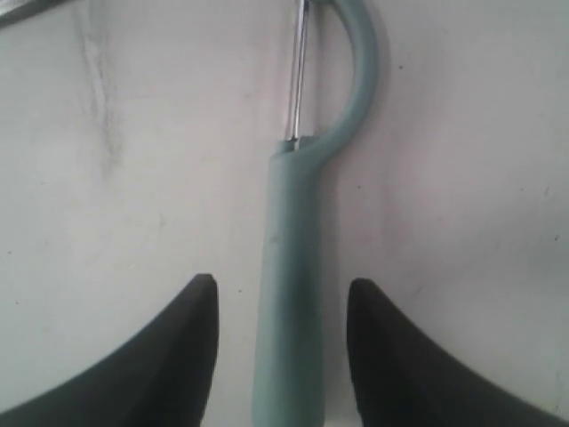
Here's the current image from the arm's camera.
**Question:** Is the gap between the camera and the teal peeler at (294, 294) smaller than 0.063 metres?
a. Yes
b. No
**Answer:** b

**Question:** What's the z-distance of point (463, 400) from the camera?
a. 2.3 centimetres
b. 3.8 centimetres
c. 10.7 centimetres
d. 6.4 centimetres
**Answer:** d

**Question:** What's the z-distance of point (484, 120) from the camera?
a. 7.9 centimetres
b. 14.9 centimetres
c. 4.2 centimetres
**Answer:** b

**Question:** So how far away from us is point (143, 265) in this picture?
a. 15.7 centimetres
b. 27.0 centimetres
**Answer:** a

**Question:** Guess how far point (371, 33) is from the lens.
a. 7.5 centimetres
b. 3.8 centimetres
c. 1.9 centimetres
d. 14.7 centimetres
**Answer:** d

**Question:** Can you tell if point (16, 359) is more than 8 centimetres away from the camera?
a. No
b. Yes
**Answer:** b

